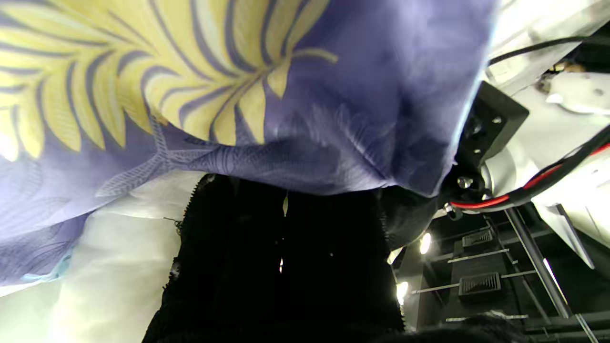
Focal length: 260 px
Query: Which of these two is further from the camera: the spot at pixel <482, 124>, the spot at pixel <190, 111>?
Result: Looking at the spot at pixel <482, 124> and the spot at pixel <190, 111>, the one further back is the spot at pixel <482, 124>.
Query: Which of these two is further from the camera: the spot at pixel <212, 21>, the spot at pixel <463, 151>?
Result: Looking at the spot at pixel <212, 21> and the spot at pixel <463, 151>, the one further back is the spot at pixel <463, 151>.
Query: Which of these two is further from the camera: the spot at pixel <568, 103>, the spot at pixel <157, 131>?
Result: Looking at the spot at pixel <568, 103> and the spot at pixel <157, 131>, the one further back is the spot at pixel <568, 103>.
Query: How much distance lies between the pillowcase at pixel <238, 95> and the spot at pixel <261, 106>, point to point?
Result: A straight line from the pillowcase at pixel <238, 95> to the spot at pixel <261, 106> would be 0.7 cm long.
Query: the depth at the pillowcase at pixel <238, 95>?
Result: The distance from the camera to the pillowcase at pixel <238, 95> is 7.0 cm.
